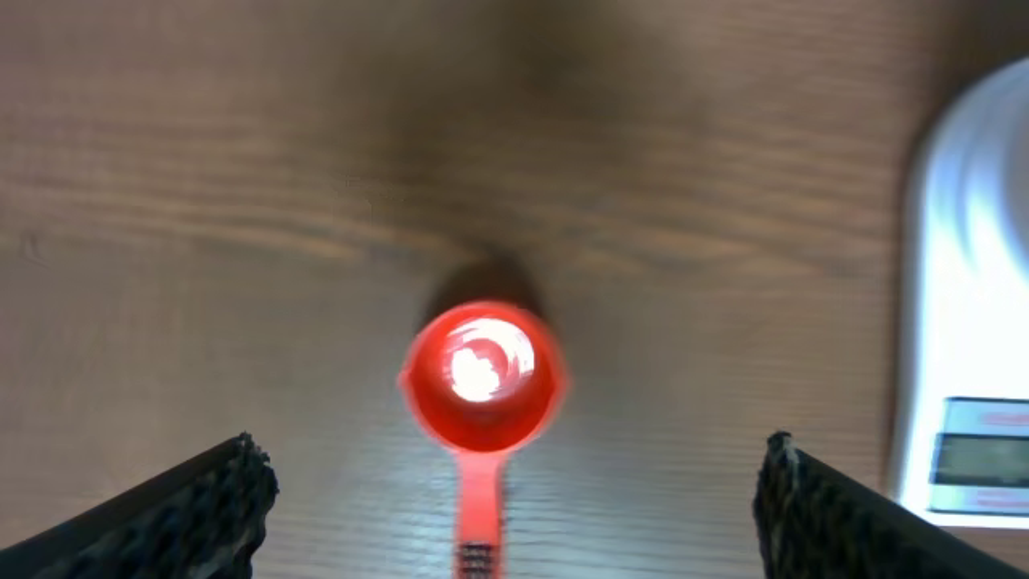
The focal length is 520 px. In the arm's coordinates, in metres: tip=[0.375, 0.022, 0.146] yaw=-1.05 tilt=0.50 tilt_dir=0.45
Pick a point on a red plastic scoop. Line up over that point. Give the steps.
Red plastic scoop: at (484, 383)
Going straight down, the gripper lands at: (502, 380)
Offset right in the picture ~ -0.008 m
Offset up in the picture ~ -0.001 m
Picture right, in the arm's axes = (cos(yaw), sin(yaw)) = (cos(-1.05), sin(-1.05)) = (0.498, -0.867)
Picture up, in the arm's axes = (-sin(yaw), cos(yaw)) = (0.867, 0.498)
Move = offset right * picture right + offset up * picture up = -0.008 * (0.498, -0.867) + (-0.001) * (0.867, 0.498) = (-0.005, 0.006) m
Target = tip + move = (0.375, 0.022) + (-0.005, 0.006) = (0.370, 0.028) m
Length of the move = sqrt((-0.005)**2 + 0.006**2) = 0.008 m
Lined up before the move (within 0.02 m)? 0.008 < 0.02, so yes
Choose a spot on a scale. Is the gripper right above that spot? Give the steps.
Scale: at (959, 473)
Going straight down, the gripper lands at: (502, 380)
Offset right in the picture ~ 0.210 m
Offset up in the picture ~ -0.042 m
Picture right, in the arm's axes = (cos(yaw), sin(yaw)) = (cos(-1.05), sin(-1.05)) = (0.498, -0.867)
Picture up, in the arm's axes = (-sin(yaw), cos(yaw)) = (0.867, 0.498)
Move = offset right * picture right + offset up * picture up = 0.210 * (0.498, -0.867) + (-0.042) * (0.867, 0.498) = (0.068, -0.203) m
Target = tip + move = (0.375, 0.022) + (0.068, -0.203) = (0.443, -0.181) m
Length of the move = sqrt(0.068**2 + (-0.203)**2) = 0.214 m
Lined up (within 0.02 m)? 0.214 >= 0.02, so no
